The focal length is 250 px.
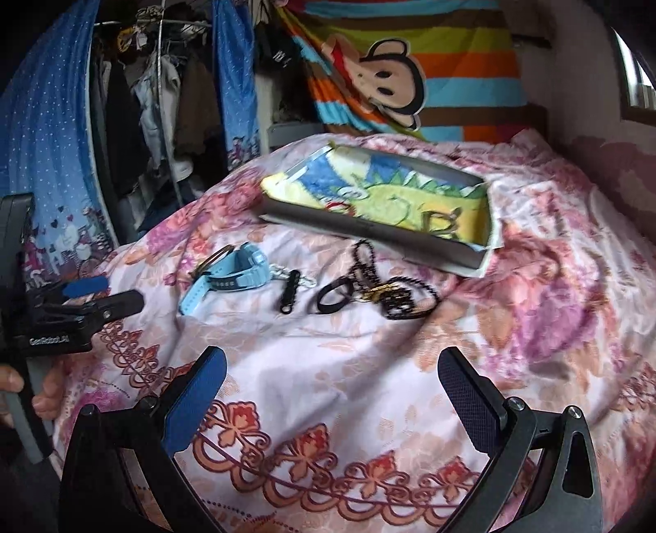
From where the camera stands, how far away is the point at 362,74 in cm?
122.0

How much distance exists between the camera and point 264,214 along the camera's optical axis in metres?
0.399

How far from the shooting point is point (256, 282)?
10.27 inches

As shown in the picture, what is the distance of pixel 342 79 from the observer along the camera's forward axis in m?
1.194

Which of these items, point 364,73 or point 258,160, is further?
point 364,73

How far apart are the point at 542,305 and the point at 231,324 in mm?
316

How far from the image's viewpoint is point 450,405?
0.138 metres

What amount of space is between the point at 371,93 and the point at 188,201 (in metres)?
1.245

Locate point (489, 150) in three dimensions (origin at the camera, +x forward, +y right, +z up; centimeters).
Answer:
(110.8, 92.4, 72.8)

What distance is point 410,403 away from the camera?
135mm

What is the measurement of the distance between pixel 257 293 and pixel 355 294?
0.104 metres

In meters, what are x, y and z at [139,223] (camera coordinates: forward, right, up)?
(1.061, -1.038, 0.287)

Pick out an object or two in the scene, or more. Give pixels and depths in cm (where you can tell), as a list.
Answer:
- black ring band (332, 297)
- shallow grey box (369, 230): 32.9 cm
- black bead necklace (394, 295)
- light blue watch (224, 273): 26.9 cm

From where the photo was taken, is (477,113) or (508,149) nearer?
(508,149)

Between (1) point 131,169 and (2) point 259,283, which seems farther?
(1) point 131,169

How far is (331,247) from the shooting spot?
1.012ft

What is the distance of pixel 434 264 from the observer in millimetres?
304

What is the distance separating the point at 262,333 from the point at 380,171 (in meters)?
0.417
